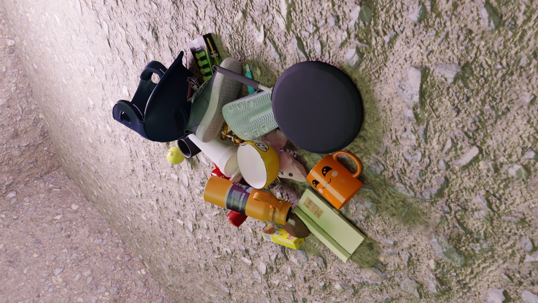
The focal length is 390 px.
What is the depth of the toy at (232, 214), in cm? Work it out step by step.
Opposite edges: (215, 164), (238, 227)
True size across the view ≈ 20.5 cm
Size in the image = √((238 − 215)² + (227 − 164)²) = 67 px
Distance = focal length × true size / size in the image = 390 × 20.5 / 67 = 119.3 cm
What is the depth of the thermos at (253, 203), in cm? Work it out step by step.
Opposite edges: (205, 187), (290, 214)
True size across the view ≈ 23.7 cm
Size in the image = √((290 − 205)² + (214 − 187)²) = 89 px
Distance = focal length × true size / size in the image = 390 × 23.7 / 89 = 103.9 cm
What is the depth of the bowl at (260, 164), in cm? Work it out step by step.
Opposite edges: (257, 140), (257, 188)
True size across the view ≈ 11.6 cm
Size in the image = 188 − 140 = 48 px
Distance = focal length × true size / size in the image = 390 × 11.6 / 48 = 94.2 cm
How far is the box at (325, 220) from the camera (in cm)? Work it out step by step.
Opposite edges: (300, 199), (356, 249)
True size across the view ≈ 19.2 cm
Size in the image = √((356 − 300)² + (249 − 199)²) = 75 px
Distance = focal length × true size / size in the image = 390 × 19.2 / 75 = 99.8 cm
